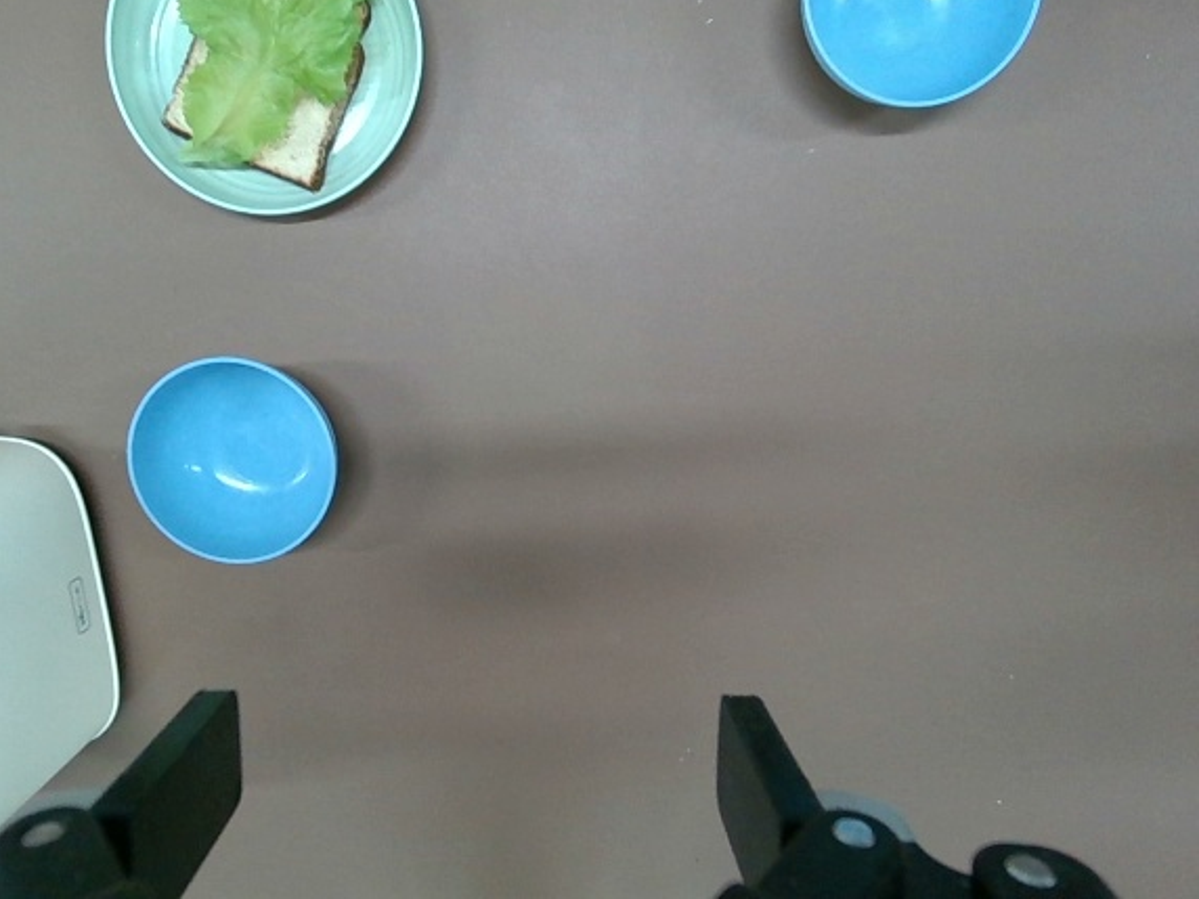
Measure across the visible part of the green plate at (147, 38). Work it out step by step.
True size ≈ 19.8 cm
Edge pixels: (107, 54), (422, 54)
Size in the image = 422 - 107 = 315 px
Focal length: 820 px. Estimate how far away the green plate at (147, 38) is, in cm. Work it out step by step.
Depth = focal length * true size / size in the image = 820 * 19.8 / 315 = 51.5 cm
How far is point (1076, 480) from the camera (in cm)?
54.8
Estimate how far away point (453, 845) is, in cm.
61.5
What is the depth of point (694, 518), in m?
0.563
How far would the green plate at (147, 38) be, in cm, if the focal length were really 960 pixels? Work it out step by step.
Depth = focal length * true size / size in the image = 960 * 19.8 / 315 = 60.3 cm
